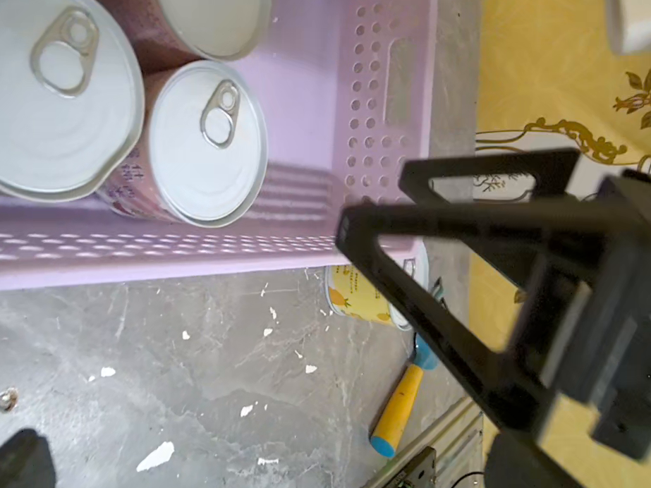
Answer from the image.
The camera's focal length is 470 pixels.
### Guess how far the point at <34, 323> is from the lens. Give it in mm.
219 mm, roughly.

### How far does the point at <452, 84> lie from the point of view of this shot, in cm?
I'd say 63.5 cm.

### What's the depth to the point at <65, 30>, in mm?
Approximately 156 mm.

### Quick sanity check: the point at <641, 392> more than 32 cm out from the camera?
No.

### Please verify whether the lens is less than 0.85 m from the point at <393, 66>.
Yes.

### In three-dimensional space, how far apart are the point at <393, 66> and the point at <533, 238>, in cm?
~28.3 cm

